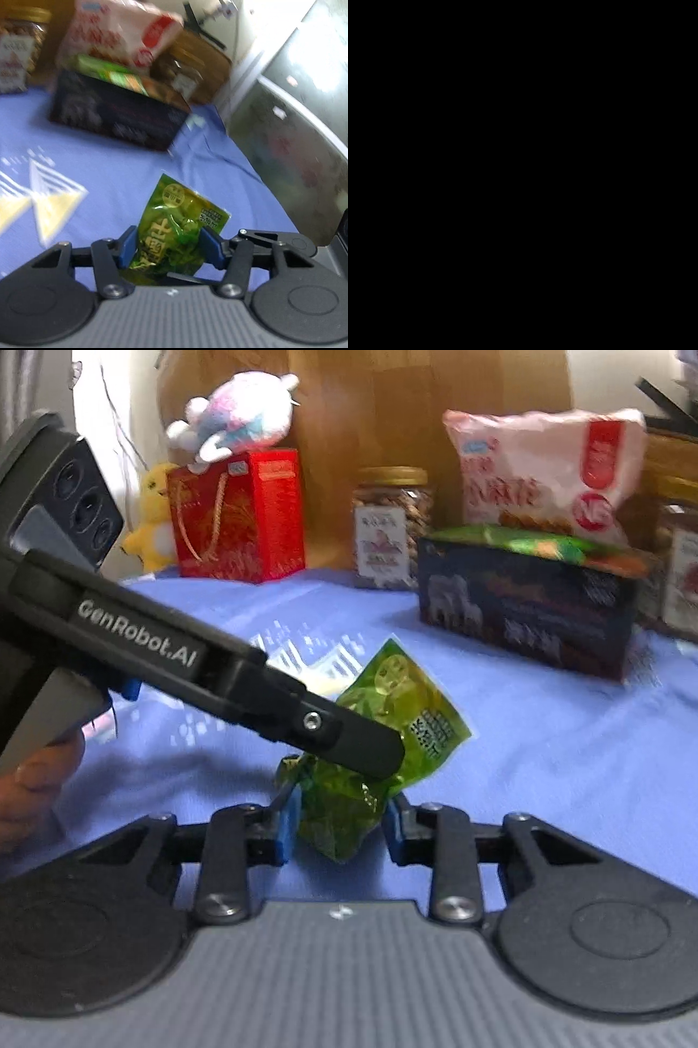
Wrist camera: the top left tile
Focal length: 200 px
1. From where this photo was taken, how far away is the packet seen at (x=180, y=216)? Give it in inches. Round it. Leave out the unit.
6
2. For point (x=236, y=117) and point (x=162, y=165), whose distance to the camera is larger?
point (x=236, y=117)
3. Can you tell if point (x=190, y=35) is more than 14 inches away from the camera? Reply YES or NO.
YES
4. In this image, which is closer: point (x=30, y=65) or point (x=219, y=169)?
point (x=30, y=65)
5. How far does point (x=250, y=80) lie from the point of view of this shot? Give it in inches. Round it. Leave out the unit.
24
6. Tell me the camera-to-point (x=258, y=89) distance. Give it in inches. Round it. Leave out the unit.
23
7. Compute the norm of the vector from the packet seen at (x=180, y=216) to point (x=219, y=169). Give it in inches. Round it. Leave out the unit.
10
